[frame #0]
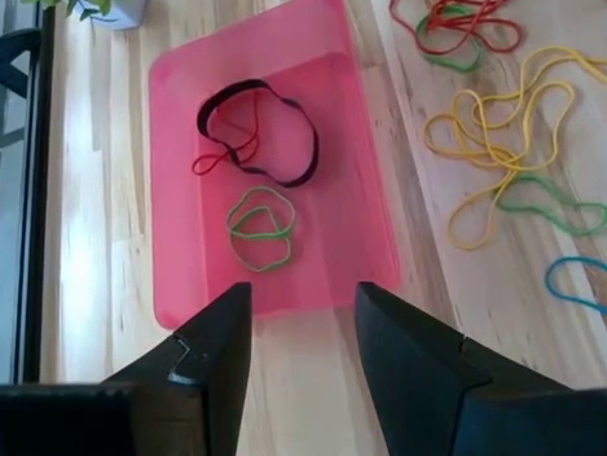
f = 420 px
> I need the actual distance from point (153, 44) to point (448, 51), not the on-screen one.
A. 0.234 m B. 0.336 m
B
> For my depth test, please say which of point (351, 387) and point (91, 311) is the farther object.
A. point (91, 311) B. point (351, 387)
A
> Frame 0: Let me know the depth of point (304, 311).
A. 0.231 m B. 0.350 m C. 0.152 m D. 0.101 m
B
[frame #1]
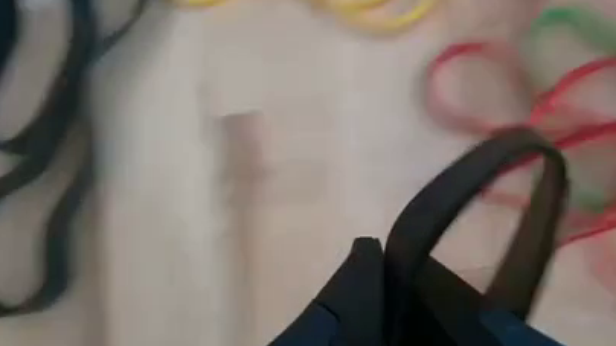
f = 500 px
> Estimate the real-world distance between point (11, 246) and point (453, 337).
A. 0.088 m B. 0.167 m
B
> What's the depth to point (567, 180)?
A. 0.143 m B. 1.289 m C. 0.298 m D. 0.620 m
A
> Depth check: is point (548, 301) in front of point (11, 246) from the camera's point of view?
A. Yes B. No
A
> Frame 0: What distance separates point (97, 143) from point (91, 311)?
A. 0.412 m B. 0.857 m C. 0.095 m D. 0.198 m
D
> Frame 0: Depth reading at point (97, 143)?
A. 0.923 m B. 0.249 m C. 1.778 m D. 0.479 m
D
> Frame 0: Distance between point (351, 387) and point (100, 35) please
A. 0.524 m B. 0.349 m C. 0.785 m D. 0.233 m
A
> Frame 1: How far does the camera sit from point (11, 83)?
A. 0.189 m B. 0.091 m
A
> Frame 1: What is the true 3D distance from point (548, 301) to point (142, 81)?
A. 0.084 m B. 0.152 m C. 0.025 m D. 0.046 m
B
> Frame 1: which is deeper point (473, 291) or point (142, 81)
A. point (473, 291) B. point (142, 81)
B
